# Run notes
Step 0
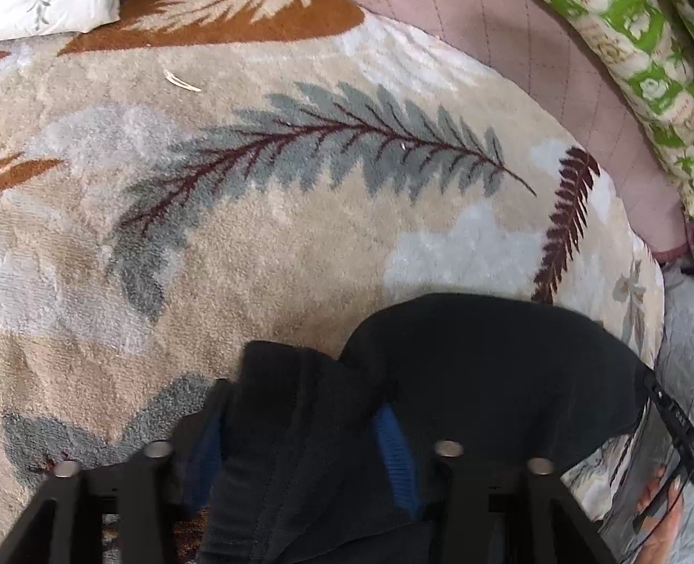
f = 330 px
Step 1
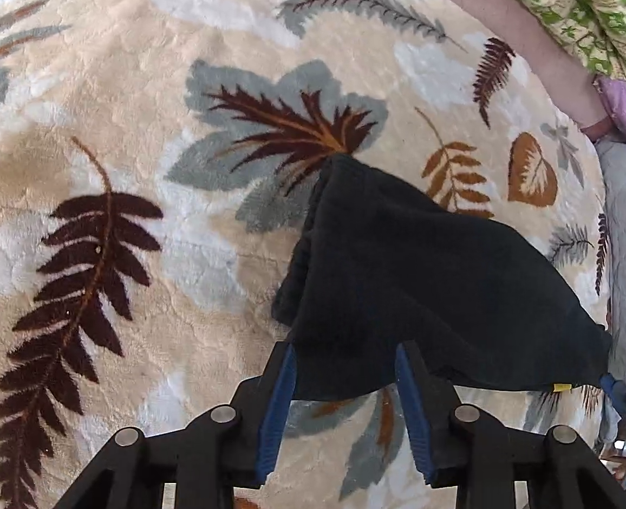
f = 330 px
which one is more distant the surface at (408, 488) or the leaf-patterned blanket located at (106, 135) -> The surface at (408, 488).
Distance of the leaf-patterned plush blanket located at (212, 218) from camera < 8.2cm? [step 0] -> No.
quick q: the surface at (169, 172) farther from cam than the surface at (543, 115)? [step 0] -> No.
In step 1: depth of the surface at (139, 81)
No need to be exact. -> 16cm.
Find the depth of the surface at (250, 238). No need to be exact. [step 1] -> 18cm.
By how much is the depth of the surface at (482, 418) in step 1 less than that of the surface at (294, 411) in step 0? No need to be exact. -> 4cm.
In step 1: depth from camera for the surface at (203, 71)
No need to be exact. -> 18cm.
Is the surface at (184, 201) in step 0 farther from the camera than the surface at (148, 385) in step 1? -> No.
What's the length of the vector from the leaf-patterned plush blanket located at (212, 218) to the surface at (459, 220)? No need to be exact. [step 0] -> 12cm.
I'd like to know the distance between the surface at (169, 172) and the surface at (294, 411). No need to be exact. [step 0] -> 10cm.
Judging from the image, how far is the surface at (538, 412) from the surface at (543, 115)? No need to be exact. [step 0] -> 23cm.
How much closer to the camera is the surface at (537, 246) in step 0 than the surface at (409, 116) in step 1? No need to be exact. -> 6cm.
